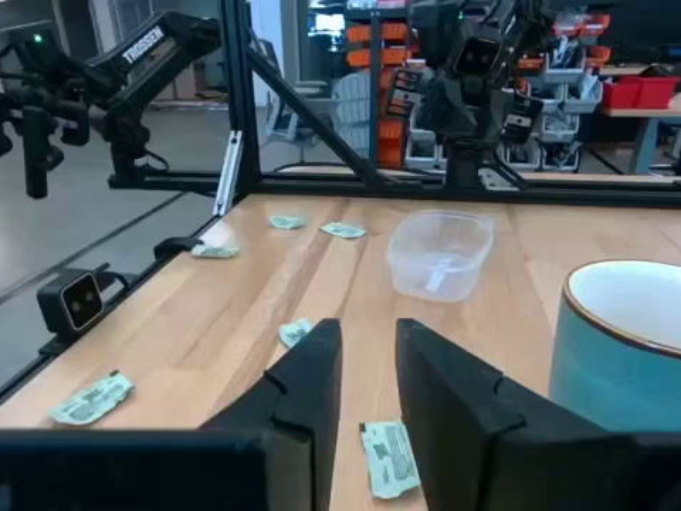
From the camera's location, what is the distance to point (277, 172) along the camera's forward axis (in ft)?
2.78

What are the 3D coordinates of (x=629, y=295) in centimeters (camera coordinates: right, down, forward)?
(14.6, 2.0, 23.5)

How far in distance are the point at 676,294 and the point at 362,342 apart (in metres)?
0.23

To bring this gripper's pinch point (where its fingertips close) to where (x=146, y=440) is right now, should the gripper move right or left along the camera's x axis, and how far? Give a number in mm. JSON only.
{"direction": "left", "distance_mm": 21}

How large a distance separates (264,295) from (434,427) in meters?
0.40

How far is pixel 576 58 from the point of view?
77.21 inches

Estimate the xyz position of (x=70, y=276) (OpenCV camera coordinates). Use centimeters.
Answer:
(-24.6, 1.9, 40.4)

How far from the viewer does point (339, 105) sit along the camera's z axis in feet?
9.28

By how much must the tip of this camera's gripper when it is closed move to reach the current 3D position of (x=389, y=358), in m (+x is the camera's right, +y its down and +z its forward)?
(0.034, 0.066, 0.269)

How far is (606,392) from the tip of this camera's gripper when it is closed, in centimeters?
16.9

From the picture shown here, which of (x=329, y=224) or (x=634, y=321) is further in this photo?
(x=329, y=224)

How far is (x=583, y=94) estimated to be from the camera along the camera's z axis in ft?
6.53

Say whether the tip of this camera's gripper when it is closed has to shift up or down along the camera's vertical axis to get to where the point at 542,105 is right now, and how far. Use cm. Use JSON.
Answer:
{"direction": "up", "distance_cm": 19.8}

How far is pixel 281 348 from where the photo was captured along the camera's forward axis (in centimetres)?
39.1

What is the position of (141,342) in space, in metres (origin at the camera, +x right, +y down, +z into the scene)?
(-0.177, 0.078, 0.398)

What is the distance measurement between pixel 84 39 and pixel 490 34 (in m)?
5.07

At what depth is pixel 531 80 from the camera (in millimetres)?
2051

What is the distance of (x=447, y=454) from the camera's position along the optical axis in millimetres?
74

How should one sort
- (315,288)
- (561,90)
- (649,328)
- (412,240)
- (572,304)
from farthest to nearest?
(561,90)
(412,240)
(315,288)
(572,304)
(649,328)

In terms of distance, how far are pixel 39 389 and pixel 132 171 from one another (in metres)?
0.57

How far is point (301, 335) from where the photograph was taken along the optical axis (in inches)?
15.95

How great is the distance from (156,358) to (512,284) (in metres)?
0.36

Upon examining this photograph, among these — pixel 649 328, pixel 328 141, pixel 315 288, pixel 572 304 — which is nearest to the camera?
pixel 649 328

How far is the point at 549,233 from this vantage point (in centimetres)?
60.7

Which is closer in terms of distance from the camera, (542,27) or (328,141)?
(542,27)

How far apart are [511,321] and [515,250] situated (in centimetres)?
16.5

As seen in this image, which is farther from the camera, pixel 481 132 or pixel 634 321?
pixel 481 132
